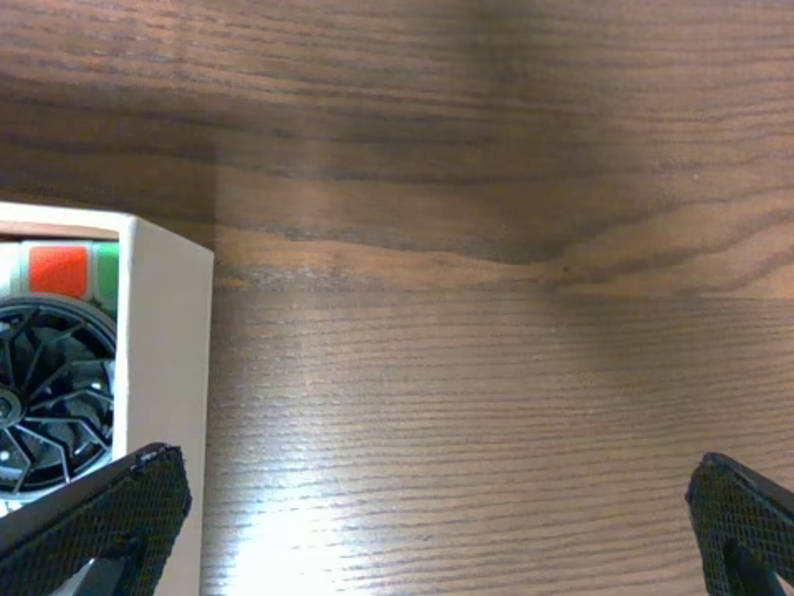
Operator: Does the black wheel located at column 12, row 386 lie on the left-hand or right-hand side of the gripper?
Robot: left
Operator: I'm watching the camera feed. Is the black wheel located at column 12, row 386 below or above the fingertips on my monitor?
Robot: above
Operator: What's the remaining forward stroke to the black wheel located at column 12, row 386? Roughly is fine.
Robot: 4 cm
